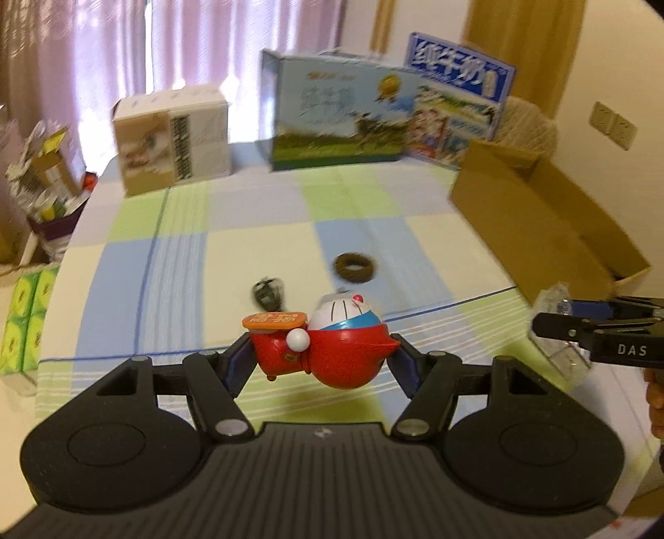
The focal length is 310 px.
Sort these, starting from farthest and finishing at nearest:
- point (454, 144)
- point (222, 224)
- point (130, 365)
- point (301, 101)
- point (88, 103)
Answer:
1. point (88, 103)
2. point (454, 144)
3. point (301, 101)
4. point (222, 224)
5. point (130, 365)

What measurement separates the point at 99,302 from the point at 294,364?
283 mm

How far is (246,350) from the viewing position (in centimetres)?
12.6

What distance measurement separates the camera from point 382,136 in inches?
21.72

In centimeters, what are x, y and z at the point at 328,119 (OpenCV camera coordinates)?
(0.9, -24.3, 48.1)

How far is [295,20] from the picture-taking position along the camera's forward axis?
102.8 cm

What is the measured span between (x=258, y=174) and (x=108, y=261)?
0.28 metres

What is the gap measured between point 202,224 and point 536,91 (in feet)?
3.21

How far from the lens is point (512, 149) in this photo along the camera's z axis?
47.0cm

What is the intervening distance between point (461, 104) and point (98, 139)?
1465 millimetres

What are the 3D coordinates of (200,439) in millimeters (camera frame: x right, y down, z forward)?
(-26, 37, 54)

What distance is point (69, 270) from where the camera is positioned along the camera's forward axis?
0.30 meters

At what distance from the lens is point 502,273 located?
413 millimetres

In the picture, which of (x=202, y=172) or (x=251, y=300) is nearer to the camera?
(x=251, y=300)

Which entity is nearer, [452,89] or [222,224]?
[222,224]

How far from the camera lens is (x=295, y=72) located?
0.40m

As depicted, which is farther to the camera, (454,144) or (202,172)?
(454,144)

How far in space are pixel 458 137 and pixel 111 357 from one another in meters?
0.71

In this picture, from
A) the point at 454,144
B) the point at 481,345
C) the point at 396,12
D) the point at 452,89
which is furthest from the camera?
the point at 396,12

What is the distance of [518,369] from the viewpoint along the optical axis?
0.08 metres

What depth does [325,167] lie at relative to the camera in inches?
21.62

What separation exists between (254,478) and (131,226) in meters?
0.43

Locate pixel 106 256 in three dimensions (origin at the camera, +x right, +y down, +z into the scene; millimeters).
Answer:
(-280, -10, 329)
